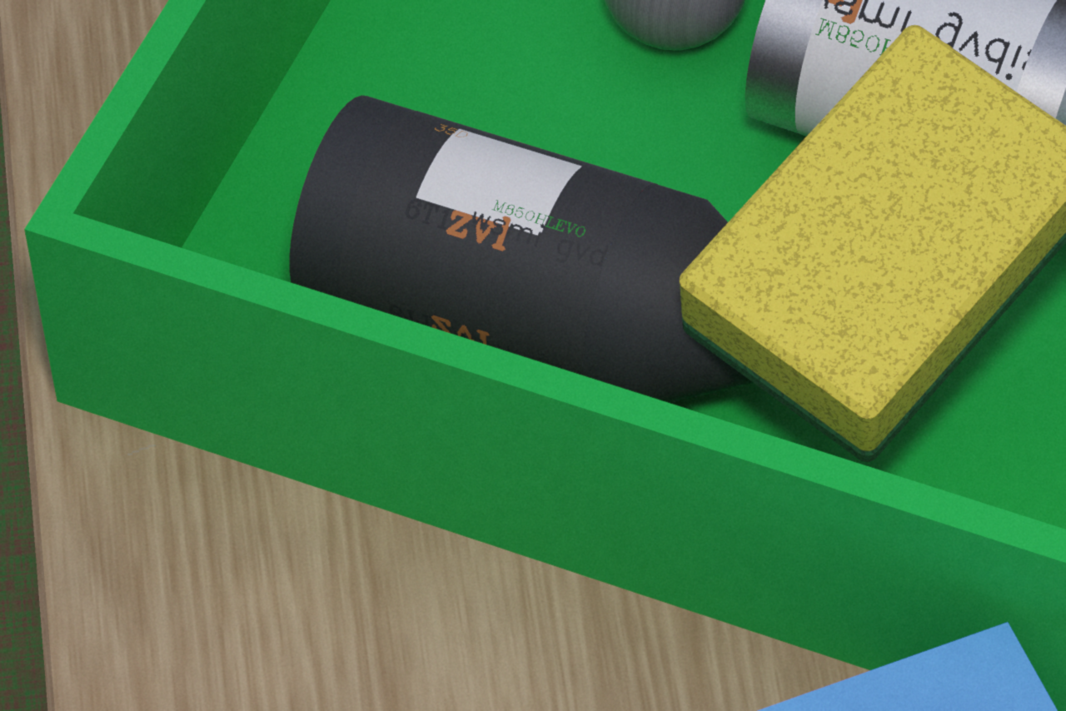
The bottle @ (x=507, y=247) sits 122cm from the camera.
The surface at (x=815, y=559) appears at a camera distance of 117cm.
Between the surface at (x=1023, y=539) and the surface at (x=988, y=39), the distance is 18cm.
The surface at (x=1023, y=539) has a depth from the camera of 113cm.
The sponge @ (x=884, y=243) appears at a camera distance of 118cm.
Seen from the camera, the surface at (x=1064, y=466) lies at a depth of 123cm.
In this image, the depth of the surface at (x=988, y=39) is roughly 125cm.
